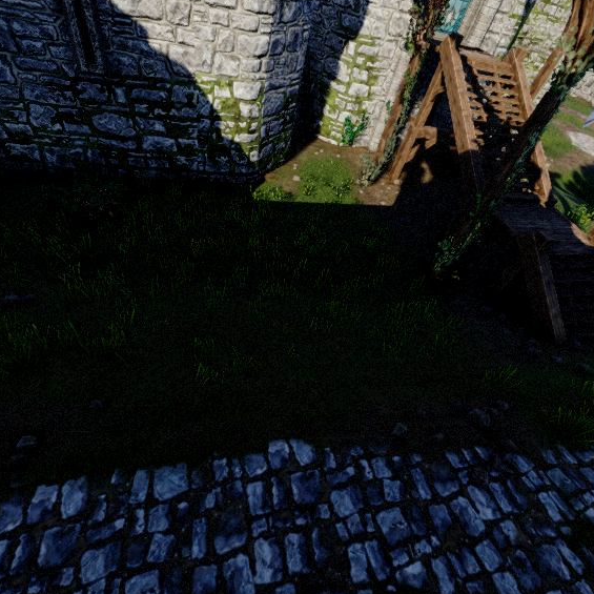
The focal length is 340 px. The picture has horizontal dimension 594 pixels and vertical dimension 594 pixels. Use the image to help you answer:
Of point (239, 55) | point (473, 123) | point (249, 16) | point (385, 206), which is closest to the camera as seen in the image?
point (249, 16)

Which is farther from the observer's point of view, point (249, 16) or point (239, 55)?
point (239, 55)

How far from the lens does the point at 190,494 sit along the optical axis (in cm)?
408

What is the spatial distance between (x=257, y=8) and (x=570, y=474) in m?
12.8

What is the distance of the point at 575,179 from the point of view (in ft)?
64.0

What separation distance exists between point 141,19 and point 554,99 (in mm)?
10523

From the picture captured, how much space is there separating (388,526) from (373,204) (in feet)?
41.2

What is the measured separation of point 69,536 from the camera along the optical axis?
3.78 m

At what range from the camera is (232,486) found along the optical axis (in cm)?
416

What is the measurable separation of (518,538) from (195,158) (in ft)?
43.3

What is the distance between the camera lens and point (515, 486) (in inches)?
180

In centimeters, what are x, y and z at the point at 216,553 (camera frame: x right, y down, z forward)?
(-89, 281, 372)

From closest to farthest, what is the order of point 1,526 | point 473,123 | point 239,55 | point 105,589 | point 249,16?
point 105,589 → point 1,526 → point 249,16 → point 239,55 → point 473,123

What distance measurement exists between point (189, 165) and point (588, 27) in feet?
37.3

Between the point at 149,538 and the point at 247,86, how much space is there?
469 inches

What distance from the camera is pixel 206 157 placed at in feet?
40.7

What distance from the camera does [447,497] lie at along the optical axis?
428 cm

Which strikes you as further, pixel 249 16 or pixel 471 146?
pixel 471 146

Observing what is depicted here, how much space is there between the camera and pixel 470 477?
4.49 metres

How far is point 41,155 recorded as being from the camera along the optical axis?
11.2 metres

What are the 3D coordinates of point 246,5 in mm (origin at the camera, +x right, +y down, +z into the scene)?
(-1403, -8148, 9362)

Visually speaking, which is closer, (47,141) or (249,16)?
(249,16)

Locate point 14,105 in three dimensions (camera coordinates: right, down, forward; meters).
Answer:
(-8.40, -5.70, 10.04)
